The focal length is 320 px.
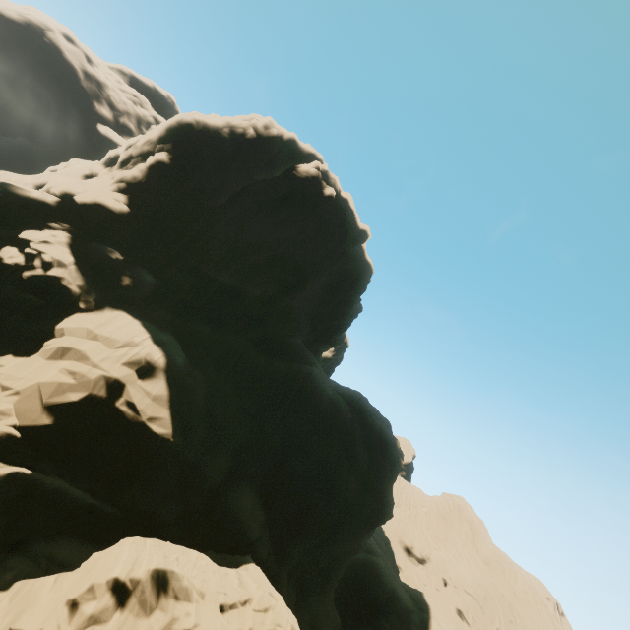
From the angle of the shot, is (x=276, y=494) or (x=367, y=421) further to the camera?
(x=367, y=421)

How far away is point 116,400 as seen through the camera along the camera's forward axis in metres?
18.7

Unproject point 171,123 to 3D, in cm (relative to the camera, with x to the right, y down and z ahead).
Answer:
(-1260, -1684, 2770)

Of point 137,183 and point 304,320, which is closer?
point 137,183

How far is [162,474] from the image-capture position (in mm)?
20297

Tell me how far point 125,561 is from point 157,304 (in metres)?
19.2

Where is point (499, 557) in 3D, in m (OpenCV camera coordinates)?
(40.65, 53.44, 69.38)

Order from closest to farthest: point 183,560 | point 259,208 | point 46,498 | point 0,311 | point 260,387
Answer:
1. point 183,560
2. point 46,498
3. point 0,311
4. point 259,208
5. point 260,387

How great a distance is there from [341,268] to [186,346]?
2380cm

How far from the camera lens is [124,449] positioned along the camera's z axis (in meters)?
18.8

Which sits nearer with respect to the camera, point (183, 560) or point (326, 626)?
point (183, 560)

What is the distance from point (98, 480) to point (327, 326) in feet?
102

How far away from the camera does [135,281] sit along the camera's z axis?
2436 cm

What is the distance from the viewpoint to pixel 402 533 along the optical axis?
234 ft

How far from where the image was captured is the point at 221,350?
1156 inches

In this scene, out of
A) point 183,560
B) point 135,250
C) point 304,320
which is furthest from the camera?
point 304,320

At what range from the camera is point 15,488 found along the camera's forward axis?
15.1 metres

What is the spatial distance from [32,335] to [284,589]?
25672 mm

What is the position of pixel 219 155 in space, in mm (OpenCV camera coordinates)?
(-8807, -14679, 28906)

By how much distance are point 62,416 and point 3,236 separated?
40.2 feet

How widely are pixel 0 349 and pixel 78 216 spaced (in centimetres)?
1103

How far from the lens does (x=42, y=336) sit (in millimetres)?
18875

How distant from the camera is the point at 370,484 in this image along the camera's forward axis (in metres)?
32.6
